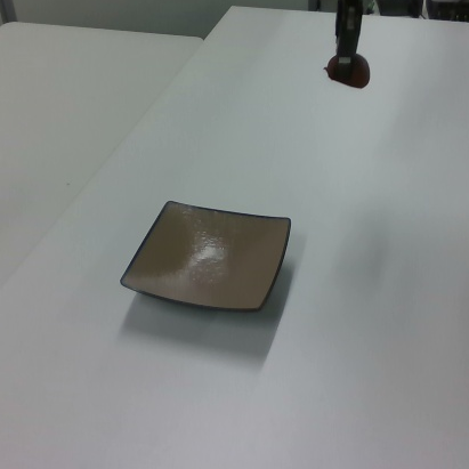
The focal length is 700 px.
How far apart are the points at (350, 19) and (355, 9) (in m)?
0.02
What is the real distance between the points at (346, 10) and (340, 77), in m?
0.11
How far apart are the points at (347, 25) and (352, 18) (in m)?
0.01
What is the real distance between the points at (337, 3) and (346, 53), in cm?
7.4
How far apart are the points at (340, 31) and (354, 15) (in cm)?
3.2
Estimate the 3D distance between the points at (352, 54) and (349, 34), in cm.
4.0
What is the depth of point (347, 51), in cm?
97.8
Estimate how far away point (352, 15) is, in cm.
94.6
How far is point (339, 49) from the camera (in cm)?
97.3
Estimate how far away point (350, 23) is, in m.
0.94
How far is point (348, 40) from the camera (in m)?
0.95
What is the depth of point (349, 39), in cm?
95.6
